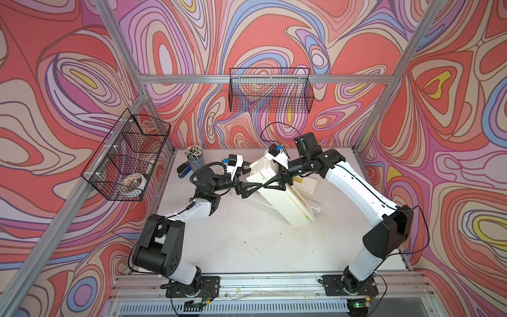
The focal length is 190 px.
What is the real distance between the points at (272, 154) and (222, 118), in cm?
57.6
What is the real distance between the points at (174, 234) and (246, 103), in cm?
77.5
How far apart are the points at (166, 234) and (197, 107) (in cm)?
74.5
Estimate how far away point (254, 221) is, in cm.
92.7
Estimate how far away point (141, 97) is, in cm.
93.0
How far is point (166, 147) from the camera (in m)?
1.212
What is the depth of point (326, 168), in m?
0.543
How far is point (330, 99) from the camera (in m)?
1.026
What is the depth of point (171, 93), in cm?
97.9
